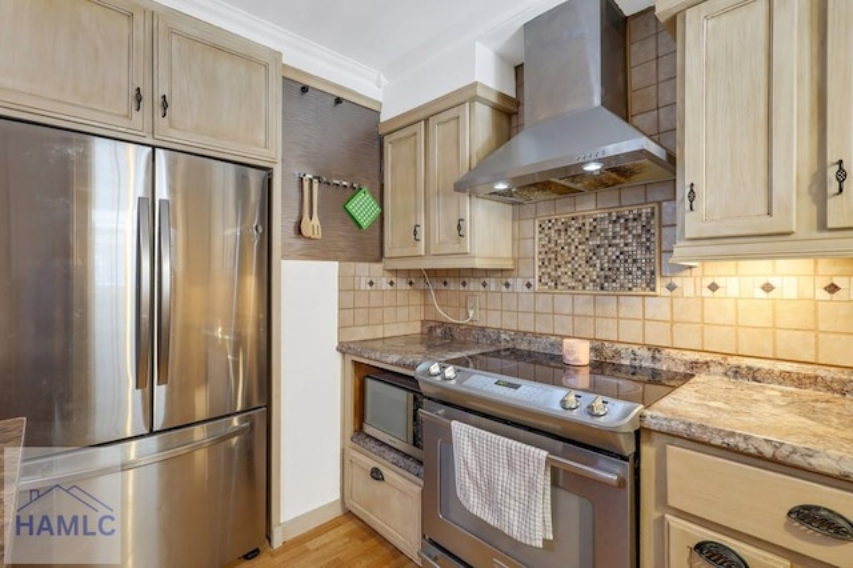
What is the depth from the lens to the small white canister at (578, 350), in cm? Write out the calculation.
Edge pixels: (561, 352), (590, 352)
Actual size across the line of sight ~ 12.6 cm
Apparent size = 590 - 561 = 29 px
Focal length ~ 410 px
Distance from the camera = focal length * actual size / apparent size = 410 * 12.6 / 29 = 178.1 cm
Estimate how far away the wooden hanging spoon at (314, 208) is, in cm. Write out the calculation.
Edge pixels: (314, 178), (316, 239)
Actual size across the line of sight ~ 31.5 cm
Apparent size = sqrt((316 - 314)**2 + (239 - 178)**2) = 61 px
Distance from the camera = focal length * actual size / apparent size = 410 * 31.5 / 61 = 211.7 cm
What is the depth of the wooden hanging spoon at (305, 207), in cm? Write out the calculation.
Edge pixels: (305, 176), (305, 237)
Actual size across the line of sight ~ 31.2 cm
Apparent size = 237 - 176 = 61 px
Distance from the camera = focal length * actual size / apparent size = 410 * 31.2 / 61 = 209.7 cm
